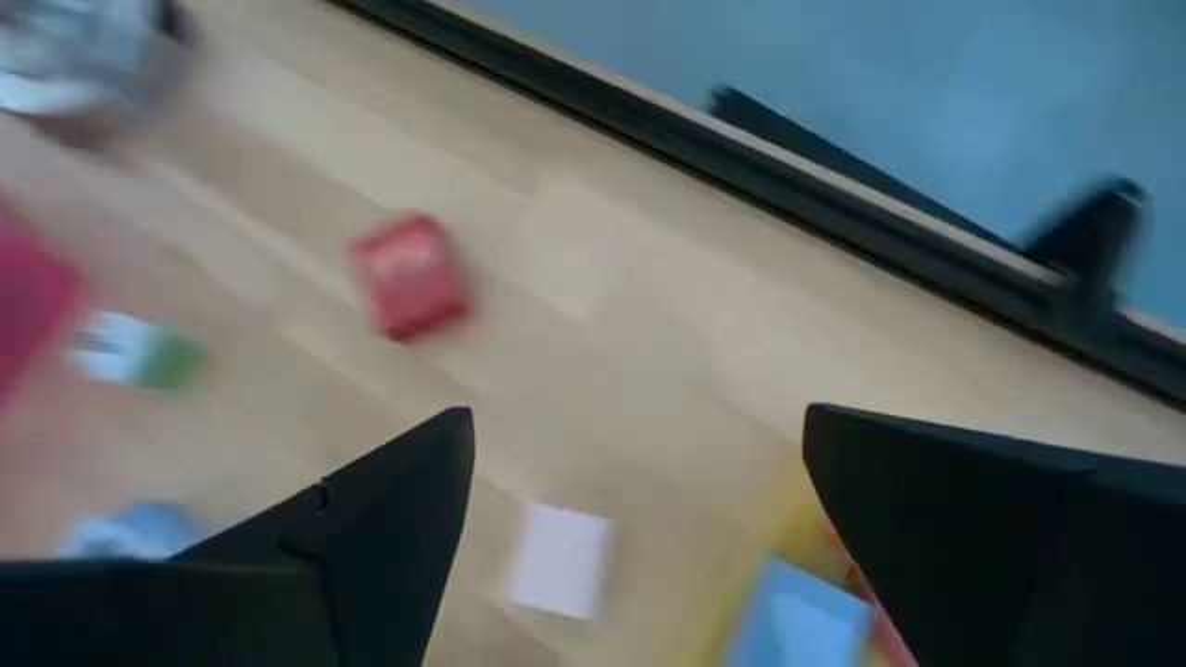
Operator: Ignore everything else; how wide is the small red block at <404, 260>?
Robot: 4.9 centimeters
